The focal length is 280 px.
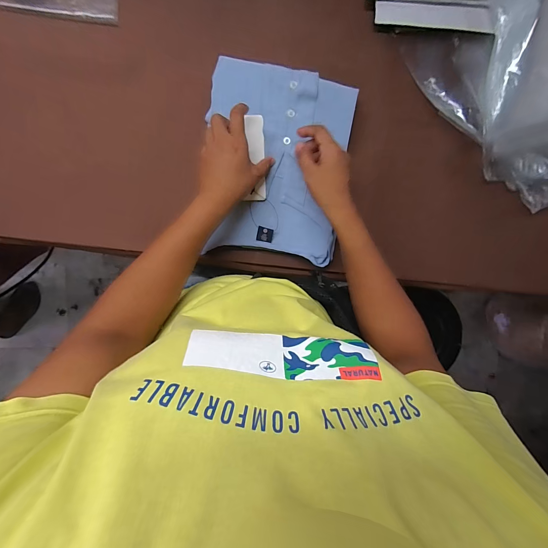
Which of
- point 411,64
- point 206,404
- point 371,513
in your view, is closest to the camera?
point 371,513

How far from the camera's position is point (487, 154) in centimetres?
49.4

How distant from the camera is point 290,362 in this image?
22.4 cm

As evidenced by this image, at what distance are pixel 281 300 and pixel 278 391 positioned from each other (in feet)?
0.466

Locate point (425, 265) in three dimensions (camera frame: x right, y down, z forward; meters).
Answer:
(0.272, -0.015, 0.510)

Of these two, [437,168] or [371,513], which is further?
[437,168]

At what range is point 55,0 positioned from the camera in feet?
1.315

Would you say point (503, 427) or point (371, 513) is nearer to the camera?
point (371, 513)

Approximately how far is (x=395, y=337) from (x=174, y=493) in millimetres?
298

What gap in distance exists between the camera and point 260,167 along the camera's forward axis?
1.319 ft

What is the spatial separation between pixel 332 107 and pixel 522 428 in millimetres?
2199

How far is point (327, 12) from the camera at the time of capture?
0.449m

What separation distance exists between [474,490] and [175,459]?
17.5cm

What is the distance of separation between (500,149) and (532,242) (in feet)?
0.592

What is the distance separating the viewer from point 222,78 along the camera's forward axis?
0.404m

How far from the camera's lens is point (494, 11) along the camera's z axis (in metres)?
0.455

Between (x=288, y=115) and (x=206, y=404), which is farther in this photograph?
(x=288, y=115)

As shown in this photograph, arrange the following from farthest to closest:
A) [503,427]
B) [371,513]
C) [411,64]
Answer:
[411,64] > [503,427] > [371,513]

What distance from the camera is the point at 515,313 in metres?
1.258

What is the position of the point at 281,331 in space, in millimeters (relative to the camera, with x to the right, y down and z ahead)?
(7, 61, 297)

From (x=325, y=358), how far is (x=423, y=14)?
56.9cm

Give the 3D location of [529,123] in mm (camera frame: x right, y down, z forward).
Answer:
(417, -247, 467)

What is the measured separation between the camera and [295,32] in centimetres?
44.9
